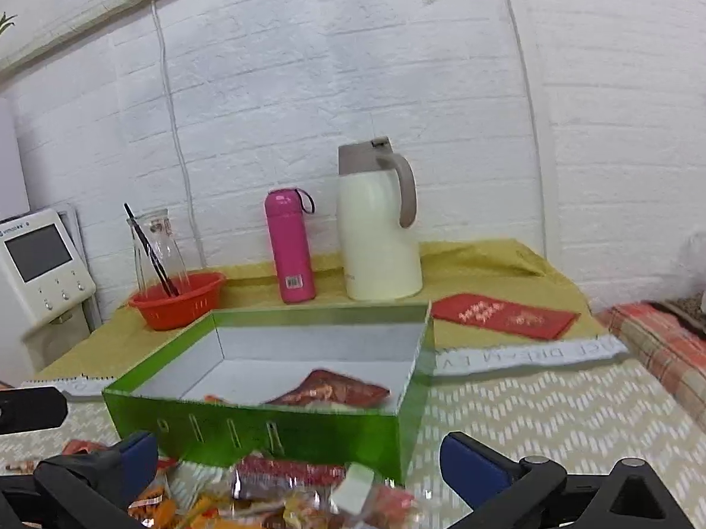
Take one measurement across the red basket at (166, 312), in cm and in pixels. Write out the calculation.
Physical size: about 14.7 cm
Edge pixels: (141, 315), (219, 289)
Apparent size = sqrt((219 - 141)^2 + (315 - 289)^2) = 82 px
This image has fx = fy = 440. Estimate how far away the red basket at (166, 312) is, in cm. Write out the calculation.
Depth = focal length * physical size / apparent size = 440 * 14.7 / 82 = 78.9 cm
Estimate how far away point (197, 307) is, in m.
0.75
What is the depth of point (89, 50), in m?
0.75
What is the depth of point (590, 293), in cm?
74.5
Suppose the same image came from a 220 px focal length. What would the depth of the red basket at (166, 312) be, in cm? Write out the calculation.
Depth = focal length * physical size / apparent size = 220 * 14.7 / 82 = 39.4 cm
